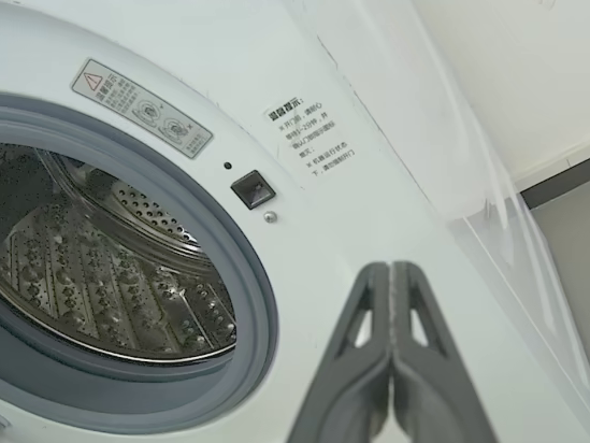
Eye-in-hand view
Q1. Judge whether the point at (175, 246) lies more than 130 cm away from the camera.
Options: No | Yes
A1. No

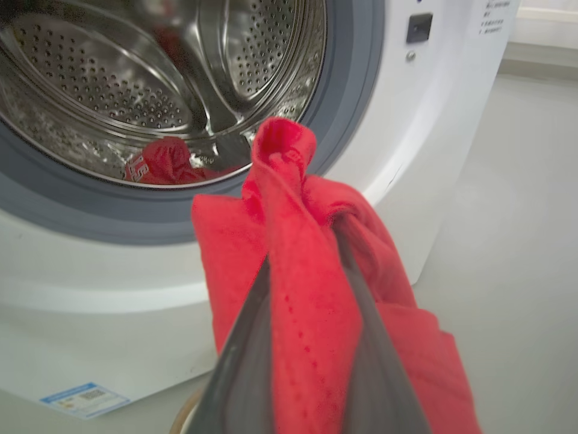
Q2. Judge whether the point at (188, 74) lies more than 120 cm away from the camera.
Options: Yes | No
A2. No

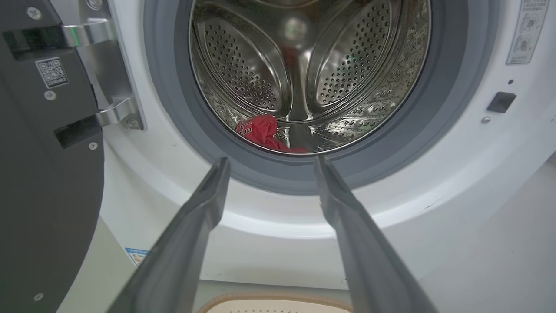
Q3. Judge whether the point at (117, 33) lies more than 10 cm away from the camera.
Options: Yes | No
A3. Yes

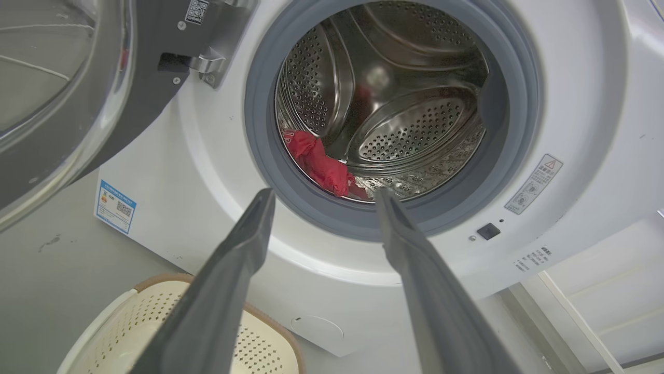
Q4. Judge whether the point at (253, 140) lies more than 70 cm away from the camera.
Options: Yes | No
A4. No

